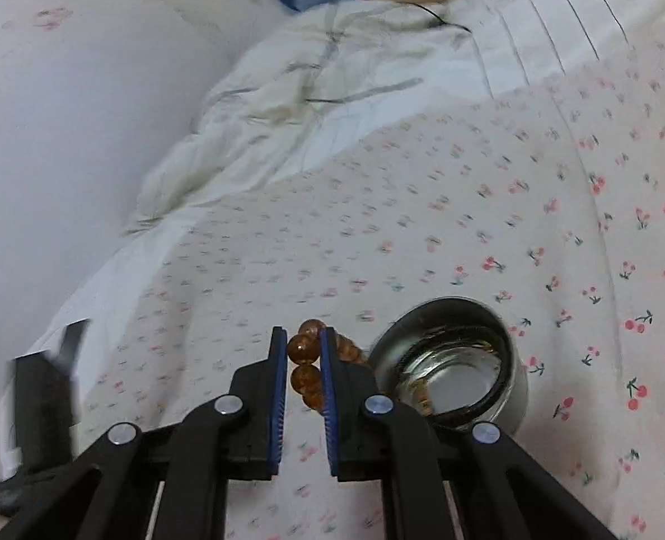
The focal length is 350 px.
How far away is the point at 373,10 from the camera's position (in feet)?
2.08

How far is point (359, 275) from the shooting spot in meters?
0.33

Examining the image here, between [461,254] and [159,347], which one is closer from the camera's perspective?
[461,254]

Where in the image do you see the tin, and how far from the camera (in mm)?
[512,356], 157 mm

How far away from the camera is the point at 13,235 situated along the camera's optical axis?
526 millimetres

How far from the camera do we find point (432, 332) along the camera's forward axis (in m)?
0.22

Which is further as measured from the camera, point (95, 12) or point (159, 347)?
point (95, 12)

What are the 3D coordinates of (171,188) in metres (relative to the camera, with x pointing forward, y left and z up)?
(0.655, 0.338, 0.170)

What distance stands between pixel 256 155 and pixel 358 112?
247 mm

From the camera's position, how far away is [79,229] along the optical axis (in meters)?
0.65

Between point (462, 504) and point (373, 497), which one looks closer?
point (462, 504)

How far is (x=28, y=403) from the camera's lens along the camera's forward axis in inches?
5.14

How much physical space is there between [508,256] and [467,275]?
37 millimetres

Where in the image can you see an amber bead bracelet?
[301,347]

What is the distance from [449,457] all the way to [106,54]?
3.696ft

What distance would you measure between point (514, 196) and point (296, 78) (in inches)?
23.07

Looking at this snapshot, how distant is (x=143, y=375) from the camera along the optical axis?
1.282 feet

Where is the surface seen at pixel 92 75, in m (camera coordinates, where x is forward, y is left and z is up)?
(0.664, 0.651, 0.536)

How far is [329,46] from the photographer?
2.279 ft
